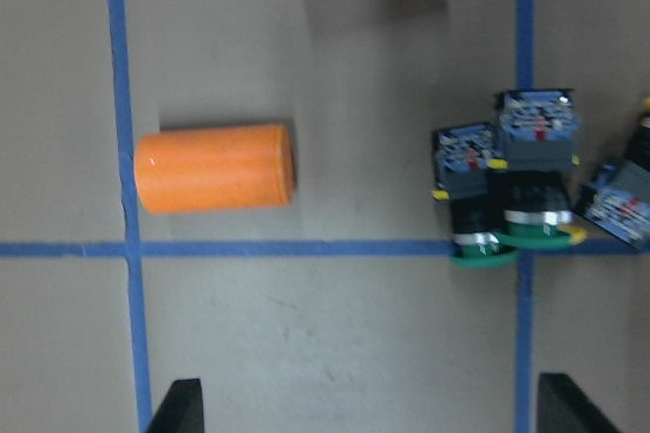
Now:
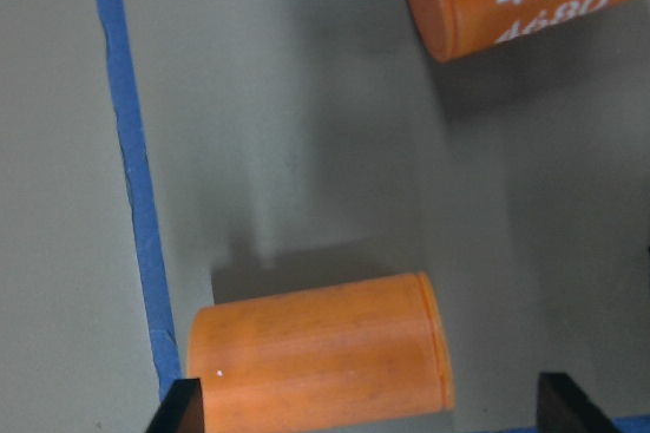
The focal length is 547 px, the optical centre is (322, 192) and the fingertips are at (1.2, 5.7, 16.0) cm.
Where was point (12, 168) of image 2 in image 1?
[40, 38]
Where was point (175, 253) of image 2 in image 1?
[138, 105]
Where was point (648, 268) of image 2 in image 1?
[430, 145]
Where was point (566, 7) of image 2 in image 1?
out of view
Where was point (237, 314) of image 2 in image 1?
[167, 136]
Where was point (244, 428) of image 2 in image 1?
[165, 201]
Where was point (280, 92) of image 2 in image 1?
[212, 8]
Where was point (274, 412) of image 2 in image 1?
[182, 192]
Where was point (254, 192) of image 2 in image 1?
[190, 69]
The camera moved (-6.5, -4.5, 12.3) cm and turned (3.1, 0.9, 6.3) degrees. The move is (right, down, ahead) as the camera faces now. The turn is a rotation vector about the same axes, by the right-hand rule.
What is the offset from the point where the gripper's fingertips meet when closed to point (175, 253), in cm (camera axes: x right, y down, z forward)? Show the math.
Match in image 1: (138, 105)
Lens distortion: small
Without the rotation = (138, 105) rotated by (-3.1, -0.9, -6.3) degrees = (123, 156)
Shift in y = 156 − 253 = -97 px
Pixels from centre = 156 − 192 = -36 px
Depth = (focal length × move down − pixels from centre × move ahead) / shift = (547 × (-4.5) − (-36) × 12.3) / (-97) = (-2461.5 − (-442.8)) / (-97) = -2018.7 / (-97) = 20.8 cm
Right of the camera = (x − centre x) × depth / focal length = (175 − 322) × 20.8 / 547 = -5.6 cm
Down from the camera = (y − centre y) × depth / focal length = (253 − 192) × 20.8 / 547 = 2.3 cm
Offset = (right, down, depth) − fingertips = (-5.6, 2.3, 20.8) − (1.2, 5.7, 16.0) = (-6.8, -3.4, 4.8) cm
Between the fingers? no
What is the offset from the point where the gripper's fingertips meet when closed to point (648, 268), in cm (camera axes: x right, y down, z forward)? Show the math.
Match in image 1: (430, 145)
Lens distortion: small
Without the rotation = (430, 145) rotated by (-3.1, -0.9, -6.3) degrees = (417, 164)
Shift in x = 417 − 648 = -231 px
Pixels from centre = 417 − 322 = 95 px
Depth = (focal length × move right − pixels from centre × move ahead) / shift = (547 × (-6.5) − 95 × 12.3) / (-231) = (-3555.5 − 1168.5) / (-231) = -4724 / (-231) = 20.5 cm
Right of the camera = (x − centre x) × depth / focal length = (648 − 322) × 20.5 / 547 = 12.2 cm
Down from the camera = (y − centre y) × depth / focal length = (268 − 192) × 20.5 / 547 = 2.8 cm
Offset = (right, down, depth) − fingertips = (12.2, 2.8, 20.5) − (1.2, 5.7, 16.0) = (11.0, -2.9, 4.5) cm
Between the fingers? no
